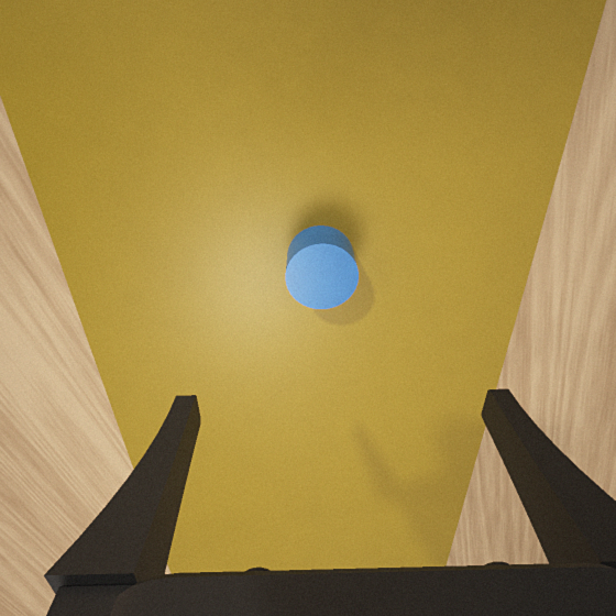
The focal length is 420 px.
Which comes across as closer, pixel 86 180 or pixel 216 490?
pixel 86 180

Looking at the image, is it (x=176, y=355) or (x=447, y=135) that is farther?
(x=176, y=355)

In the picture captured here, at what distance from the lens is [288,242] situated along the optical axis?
0.702 ft

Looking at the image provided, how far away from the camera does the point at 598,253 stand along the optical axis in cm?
22.2

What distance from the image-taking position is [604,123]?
18.9 cm

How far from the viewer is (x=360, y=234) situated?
0.21 metres

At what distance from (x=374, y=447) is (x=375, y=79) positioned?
0.747 feet

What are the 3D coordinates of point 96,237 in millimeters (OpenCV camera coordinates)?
(-107, -36, 211)

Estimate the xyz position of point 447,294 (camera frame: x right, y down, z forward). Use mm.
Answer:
(77, -8, 230)

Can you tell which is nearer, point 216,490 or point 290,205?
point 290,205

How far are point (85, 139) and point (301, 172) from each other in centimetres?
9.8

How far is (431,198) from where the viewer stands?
203 mm

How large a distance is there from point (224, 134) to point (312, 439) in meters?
0.20

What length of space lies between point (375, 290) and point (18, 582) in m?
0.44

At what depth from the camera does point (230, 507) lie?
1.077ft

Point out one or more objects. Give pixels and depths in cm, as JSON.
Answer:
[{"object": "cylinder", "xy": [321, 267], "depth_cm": 19.5}]

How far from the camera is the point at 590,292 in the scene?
0.767ft

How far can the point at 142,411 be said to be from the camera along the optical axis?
27.4cm
